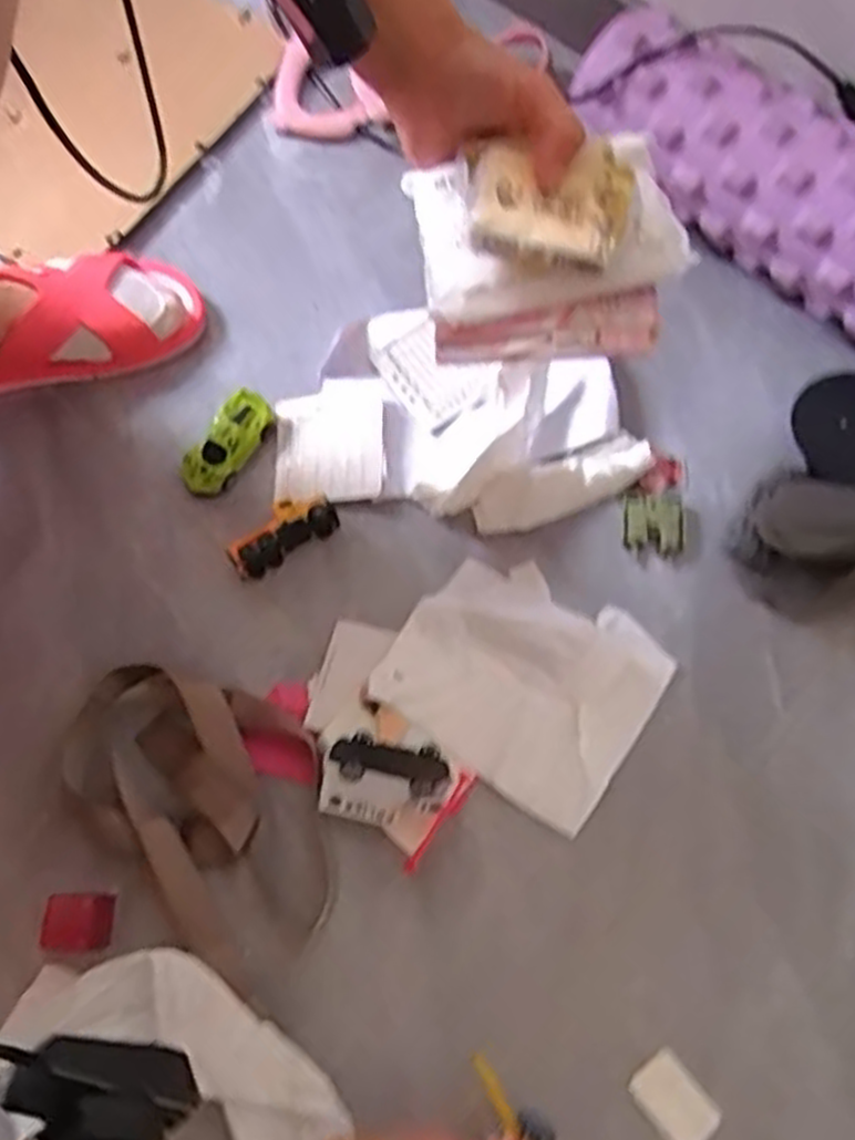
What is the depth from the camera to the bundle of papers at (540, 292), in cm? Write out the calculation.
Edges: (421, 247), (691, 247)
Real size parallel to the image plane ≈ 13.7 cm
Size in pixels = 691 − 421 = 270 px
Focal length ≈ 870 px
Distance = focal length × real size / size in pixels = 870 × 13.7 / 270 = 44.1 cm
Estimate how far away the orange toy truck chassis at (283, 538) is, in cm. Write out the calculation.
Edges: (232, 564), (332, 503)
Real size parallel to the image plane ≈ 8.0 cm
Size in pixels = √((332 − 232)² + (564 − 503)²) = 117 px
Distance = focal length × real size / size in pixels = 870 × 8.0 / 117 = 59.5 cm
